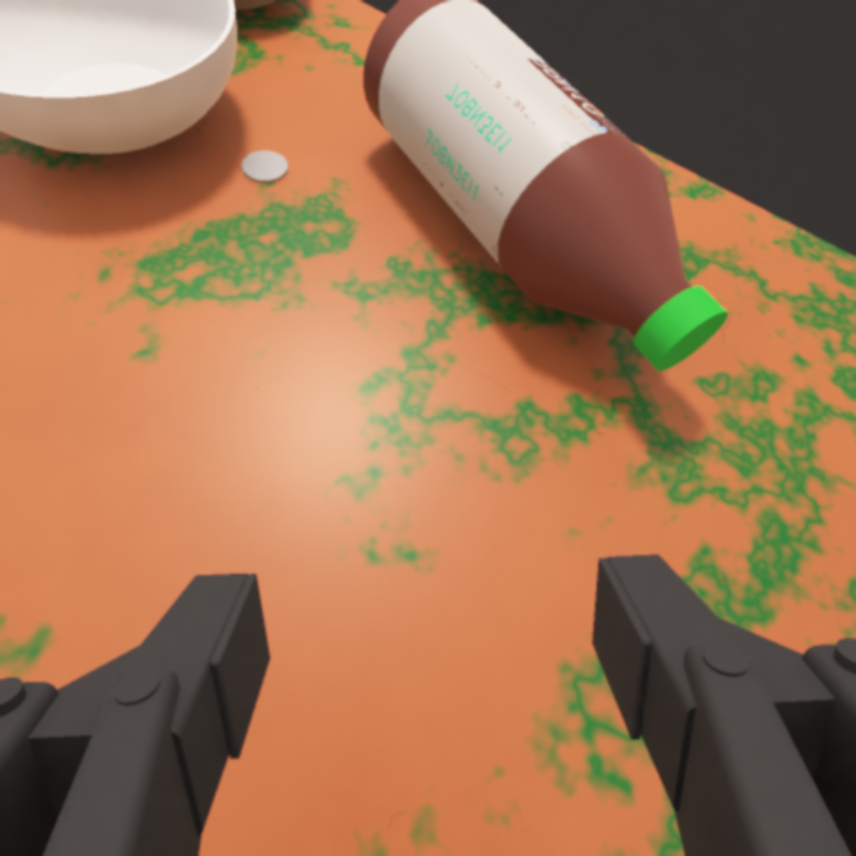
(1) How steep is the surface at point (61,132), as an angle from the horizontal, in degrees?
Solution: 72
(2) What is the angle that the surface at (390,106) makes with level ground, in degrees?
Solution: 89
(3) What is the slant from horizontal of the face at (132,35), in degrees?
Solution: 40
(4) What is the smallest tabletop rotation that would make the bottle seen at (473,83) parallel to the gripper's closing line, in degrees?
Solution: 61
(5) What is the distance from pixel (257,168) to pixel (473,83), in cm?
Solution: 11.0
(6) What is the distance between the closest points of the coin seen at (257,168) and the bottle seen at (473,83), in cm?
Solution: 4.7
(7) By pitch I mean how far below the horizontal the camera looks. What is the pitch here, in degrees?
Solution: 60
